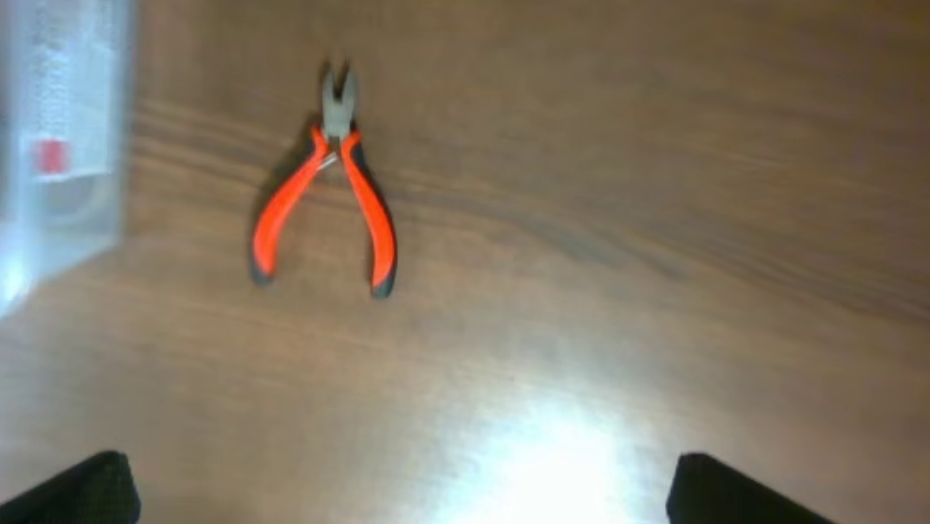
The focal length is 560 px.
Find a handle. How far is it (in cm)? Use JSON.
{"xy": [372, 203], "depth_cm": 26.5}
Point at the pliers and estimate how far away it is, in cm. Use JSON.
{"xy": [338, 128], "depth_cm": 25.9}
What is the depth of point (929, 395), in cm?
29.8
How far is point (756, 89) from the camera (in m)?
0.262
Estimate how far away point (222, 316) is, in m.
0.292
